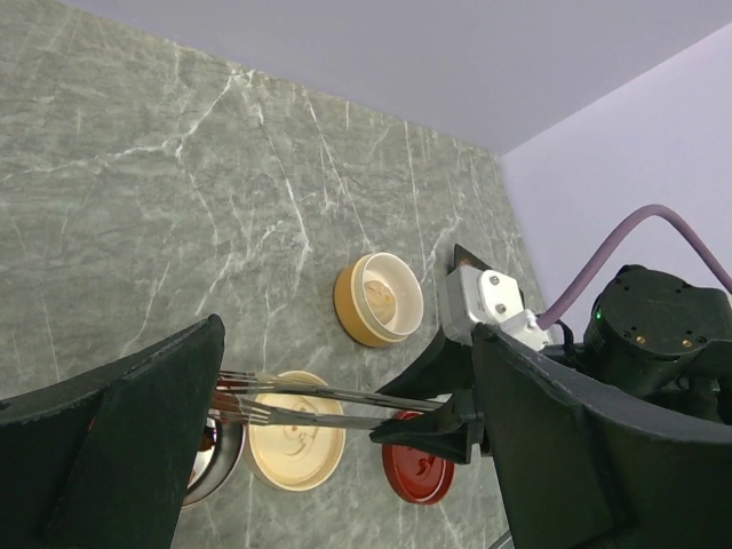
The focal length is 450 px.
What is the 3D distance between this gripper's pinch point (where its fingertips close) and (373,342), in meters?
0.41

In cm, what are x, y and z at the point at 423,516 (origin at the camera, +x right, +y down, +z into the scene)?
(7.3, 29.5, 54.9)

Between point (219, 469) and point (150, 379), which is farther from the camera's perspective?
point (219, 469)

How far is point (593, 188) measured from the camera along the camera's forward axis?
3.165ft

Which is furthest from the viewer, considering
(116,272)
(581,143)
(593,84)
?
(581,143)

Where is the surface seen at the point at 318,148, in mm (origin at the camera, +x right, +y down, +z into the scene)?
(-66, -187, 647)

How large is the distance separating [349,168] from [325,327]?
26.3 centimetres

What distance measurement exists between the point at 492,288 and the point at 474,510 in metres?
0.48

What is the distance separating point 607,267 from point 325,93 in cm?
68.4

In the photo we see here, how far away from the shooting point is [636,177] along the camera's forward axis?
0.91m

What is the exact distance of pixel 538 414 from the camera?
0.09 metres

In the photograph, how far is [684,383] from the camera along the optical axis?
26.5 centimetres

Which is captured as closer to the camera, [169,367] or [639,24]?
[169,367]

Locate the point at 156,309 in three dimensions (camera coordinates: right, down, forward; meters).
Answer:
(-0.194, 0.030, 0.415)

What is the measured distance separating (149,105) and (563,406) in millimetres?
526

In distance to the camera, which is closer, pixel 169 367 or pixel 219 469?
pixel 169 367

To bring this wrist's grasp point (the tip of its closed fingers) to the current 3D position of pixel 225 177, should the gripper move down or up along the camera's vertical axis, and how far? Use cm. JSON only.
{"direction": "up", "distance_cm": 13.3}

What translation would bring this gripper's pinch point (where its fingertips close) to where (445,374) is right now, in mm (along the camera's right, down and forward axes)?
(67, 55, 188)

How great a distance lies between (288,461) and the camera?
1.459 ft

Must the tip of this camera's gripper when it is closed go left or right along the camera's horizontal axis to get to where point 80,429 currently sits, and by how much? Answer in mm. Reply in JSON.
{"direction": "left", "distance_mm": 43}

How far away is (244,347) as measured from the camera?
1.520 feet

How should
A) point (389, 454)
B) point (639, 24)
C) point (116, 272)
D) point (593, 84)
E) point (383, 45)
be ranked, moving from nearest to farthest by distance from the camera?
point (116, 272) → point (389, 454) → point (383, 45) → point (639, 24) → point (593, 84)

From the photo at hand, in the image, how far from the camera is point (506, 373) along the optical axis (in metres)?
0.11

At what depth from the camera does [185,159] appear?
19.29 inches

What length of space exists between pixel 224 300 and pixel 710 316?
40.2 centimetres

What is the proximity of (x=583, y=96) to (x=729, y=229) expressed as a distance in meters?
0.38

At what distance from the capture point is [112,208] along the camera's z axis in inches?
16.46
